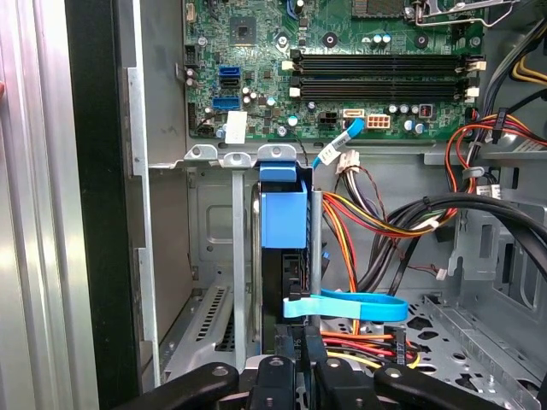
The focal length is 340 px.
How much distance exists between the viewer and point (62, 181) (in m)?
0.315

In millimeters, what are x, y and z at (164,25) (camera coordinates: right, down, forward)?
(-78, -131, 238)

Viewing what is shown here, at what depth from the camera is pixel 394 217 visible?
0.264m

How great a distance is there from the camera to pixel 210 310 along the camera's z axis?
26.0cm

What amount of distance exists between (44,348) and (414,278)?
37.6cm

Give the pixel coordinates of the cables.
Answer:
[376, 218]

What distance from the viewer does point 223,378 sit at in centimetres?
10.3

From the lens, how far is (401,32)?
0.903 feet

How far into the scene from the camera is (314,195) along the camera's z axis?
6.46 inches

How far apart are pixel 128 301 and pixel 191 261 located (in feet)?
0.554

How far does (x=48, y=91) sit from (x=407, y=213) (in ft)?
1.076

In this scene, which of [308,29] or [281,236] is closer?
[281,236]

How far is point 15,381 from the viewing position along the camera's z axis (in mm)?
344

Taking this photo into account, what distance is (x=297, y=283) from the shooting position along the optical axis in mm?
166

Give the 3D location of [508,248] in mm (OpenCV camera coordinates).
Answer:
(213, 35, 303)

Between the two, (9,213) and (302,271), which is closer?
(302,271)

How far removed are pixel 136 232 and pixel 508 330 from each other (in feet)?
0.869
